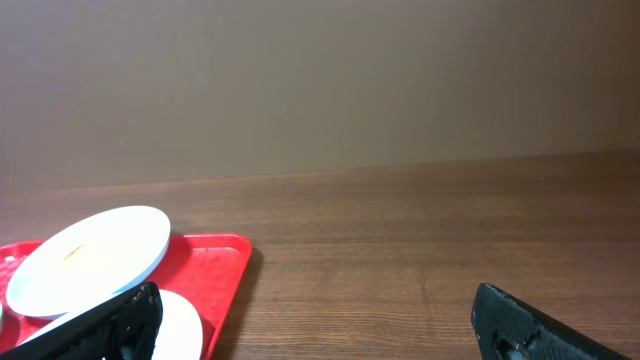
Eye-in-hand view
The plate seen at x=98, y=258 lies to the gripper's left.
The red tray seen at x=198, y=271 lies to the gripper's left.
Measured along the approach axis, the fingertips are short of the red tray seen at x=198, y=271 by 23.6 cm.
Depth-wise, along the approach, the plate seen at x=98, y=258 lies in front of the fingers by 27.0 cm.
